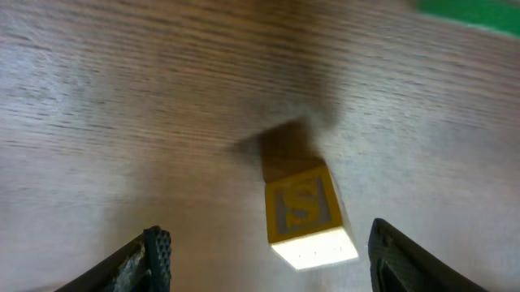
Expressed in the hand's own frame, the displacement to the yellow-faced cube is 2 centimetres right, 0 centimetres up and 0 centimetres forward.
